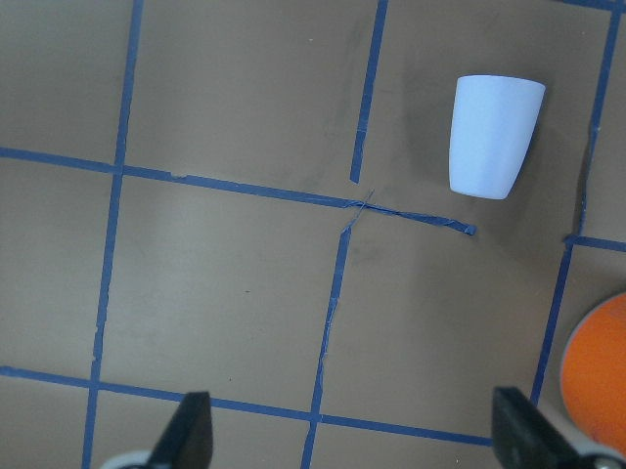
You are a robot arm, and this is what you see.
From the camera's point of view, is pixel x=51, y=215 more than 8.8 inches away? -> yes
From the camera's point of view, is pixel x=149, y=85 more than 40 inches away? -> no
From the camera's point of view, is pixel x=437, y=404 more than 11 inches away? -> yes
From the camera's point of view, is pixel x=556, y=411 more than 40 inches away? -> no
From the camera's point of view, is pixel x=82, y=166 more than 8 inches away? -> yes
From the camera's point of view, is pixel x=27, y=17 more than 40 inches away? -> no
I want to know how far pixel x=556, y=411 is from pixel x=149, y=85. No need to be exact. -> 22 inches
